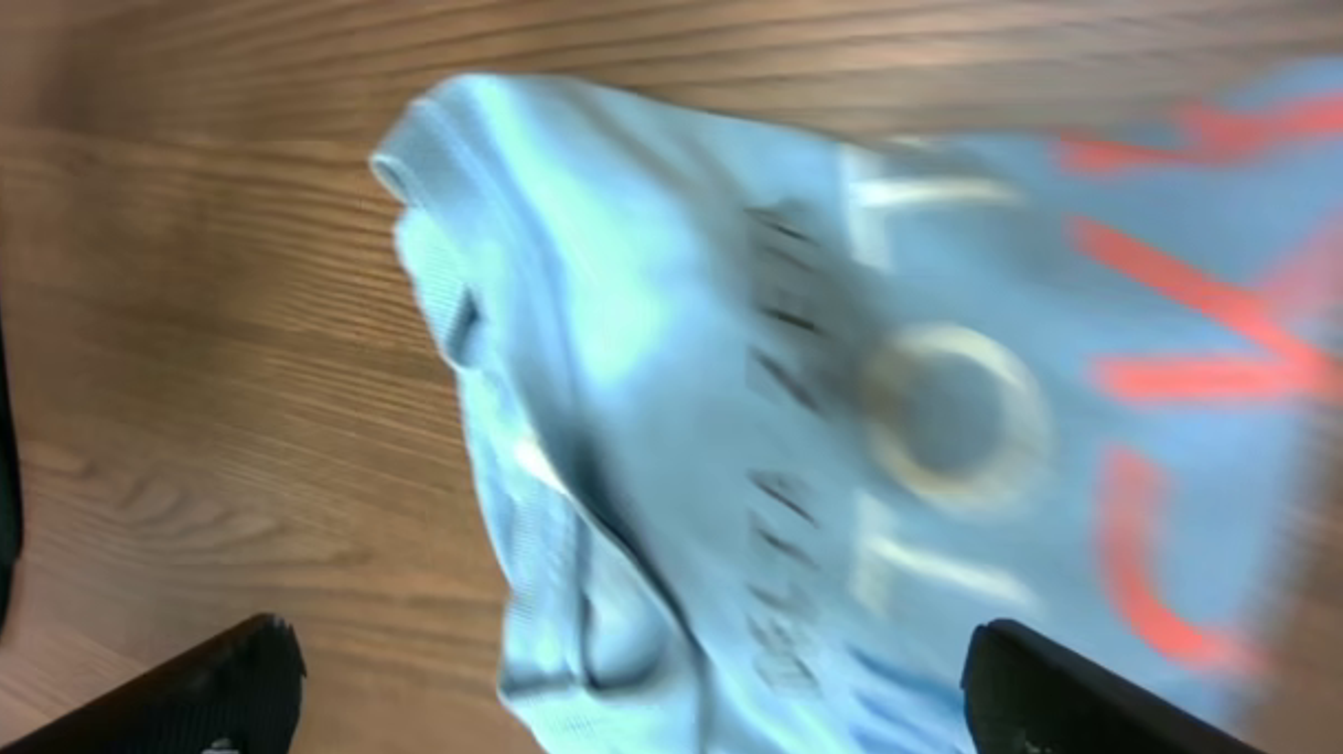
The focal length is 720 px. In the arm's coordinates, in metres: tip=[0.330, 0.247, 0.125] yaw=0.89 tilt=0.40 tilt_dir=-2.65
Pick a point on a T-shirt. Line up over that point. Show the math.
T-shirt: pixel (894, 384)
Going straight down, the gripper lands at: (792, 403)
Offset right in the image ≈ 0.027 m
Offset up in the image ≈ 0.008 m
Image right, in the arm's axes = (cos(yaw), sin(yaw)) = (cos(0.89), sin(0.89)) = (0.629, 0.777)
Image up, in the arm's axes = (-sin(yaw), cos(yaw)) = (-0.777, 0.629)
Move = offset right × image right + offset up × image up = 0.027 × (0.629, 0.777) + 0.008 × (-0.777, 0.629) = (0.011, 0.026) m
Goal = tip + move = (0.330, 0.247) + (0.011, 0.026) = (0.341, 0.273) m
Length of the move = √(0.011² + 0.026²) = 0.028 m
Lined up already (within 0.02 m)? 0.028 ≥ 0.02, so no
